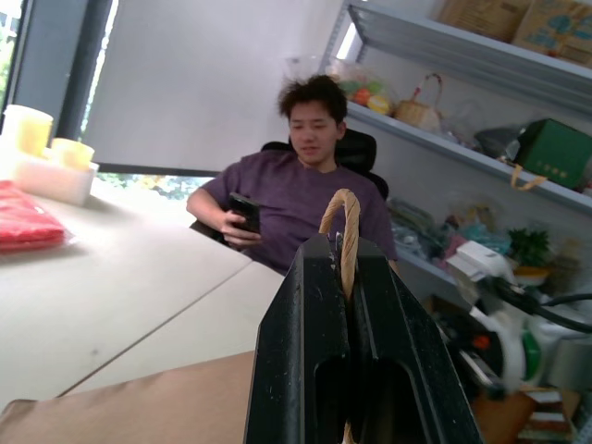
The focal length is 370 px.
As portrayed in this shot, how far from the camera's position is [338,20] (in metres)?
1.526

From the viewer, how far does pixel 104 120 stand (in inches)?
36.78

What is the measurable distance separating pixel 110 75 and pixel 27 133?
0.428 meters

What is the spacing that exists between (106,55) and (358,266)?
40.37 inches

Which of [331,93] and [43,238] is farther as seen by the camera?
[331,93]

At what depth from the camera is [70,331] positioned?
33.6 centimetres

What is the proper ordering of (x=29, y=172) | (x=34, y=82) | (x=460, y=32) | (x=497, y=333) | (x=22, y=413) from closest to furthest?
1. (x=22, y=413)
2. (x=497, y=333)
3. (x=29, y=172)
4. (x=34, y=82)
5. (x=460, y=32)

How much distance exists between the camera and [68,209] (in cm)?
57.1

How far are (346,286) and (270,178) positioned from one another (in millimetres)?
1095

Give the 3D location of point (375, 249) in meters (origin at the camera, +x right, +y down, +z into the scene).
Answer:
(0.017, 0.006, 0.079)

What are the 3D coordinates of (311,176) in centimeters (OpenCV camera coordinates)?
(4.9, -14.4, 114.4)

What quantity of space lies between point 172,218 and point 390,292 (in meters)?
0.705

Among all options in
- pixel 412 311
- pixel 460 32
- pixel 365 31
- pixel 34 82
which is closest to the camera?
pixel 412 311

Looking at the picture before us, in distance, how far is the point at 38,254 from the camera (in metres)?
0.426

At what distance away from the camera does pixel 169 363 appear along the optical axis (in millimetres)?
352

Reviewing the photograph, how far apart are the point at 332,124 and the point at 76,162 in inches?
27.64

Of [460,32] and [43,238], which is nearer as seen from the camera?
[43,238]

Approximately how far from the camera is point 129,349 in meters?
0.349

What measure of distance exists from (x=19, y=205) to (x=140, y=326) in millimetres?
245

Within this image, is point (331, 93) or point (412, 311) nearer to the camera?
point (412, 311)

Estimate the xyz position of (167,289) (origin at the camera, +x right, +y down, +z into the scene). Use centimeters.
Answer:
(-16.6, 8.9, 47.5)

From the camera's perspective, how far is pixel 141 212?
0.689 metres

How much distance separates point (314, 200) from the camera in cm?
109.6
